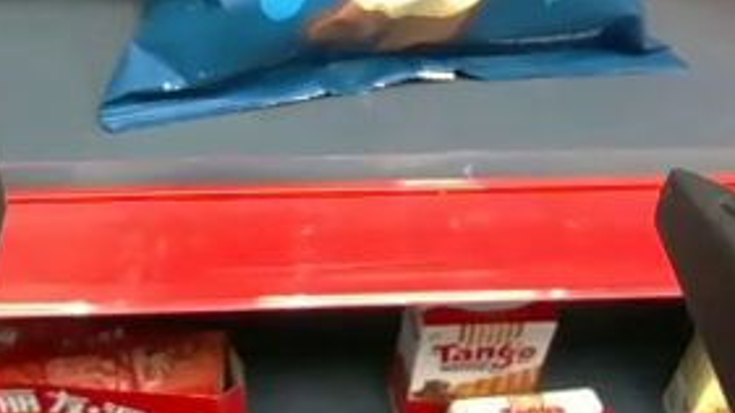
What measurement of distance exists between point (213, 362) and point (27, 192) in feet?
1.105

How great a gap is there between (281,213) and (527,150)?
0.268 feet

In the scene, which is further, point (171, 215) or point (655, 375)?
point (655, 375)

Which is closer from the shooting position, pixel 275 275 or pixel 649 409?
pixel 275 275

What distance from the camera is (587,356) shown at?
2.451 ft

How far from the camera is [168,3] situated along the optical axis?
0.942ft

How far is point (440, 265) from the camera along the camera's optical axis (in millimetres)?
284

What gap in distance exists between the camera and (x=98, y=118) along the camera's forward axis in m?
0.286

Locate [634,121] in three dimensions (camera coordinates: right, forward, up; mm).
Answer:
(89, 302, 29)

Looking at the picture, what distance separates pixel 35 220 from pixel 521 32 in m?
0.183

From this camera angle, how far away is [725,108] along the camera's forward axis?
1.024 ft

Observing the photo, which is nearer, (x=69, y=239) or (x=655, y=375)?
(x=69, y=239)

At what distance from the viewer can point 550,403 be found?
552mm

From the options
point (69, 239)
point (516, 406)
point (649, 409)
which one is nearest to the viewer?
point (69, 239)

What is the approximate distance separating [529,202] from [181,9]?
0.428ft

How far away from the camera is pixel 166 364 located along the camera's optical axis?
1.889ft

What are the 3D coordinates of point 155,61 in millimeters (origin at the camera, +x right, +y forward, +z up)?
(-72, 288, 50)

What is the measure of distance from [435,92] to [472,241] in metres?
0.059

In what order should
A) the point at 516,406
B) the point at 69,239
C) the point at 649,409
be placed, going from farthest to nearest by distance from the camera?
the point at 649,409 > the point at 516,406 > the point at 69,239

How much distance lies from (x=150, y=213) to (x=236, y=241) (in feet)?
0.095

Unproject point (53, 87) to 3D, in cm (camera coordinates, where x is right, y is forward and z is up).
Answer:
(-11.2, 29.8, 4.3)

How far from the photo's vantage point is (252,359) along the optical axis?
0.704 metres

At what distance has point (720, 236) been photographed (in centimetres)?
11.1
